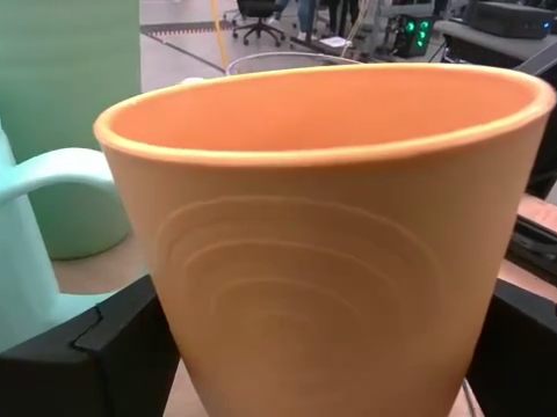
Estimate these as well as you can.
> Robot, is the orange cup at [319, 181] under 43 millimeters from your finger tips? Yes or no?
no
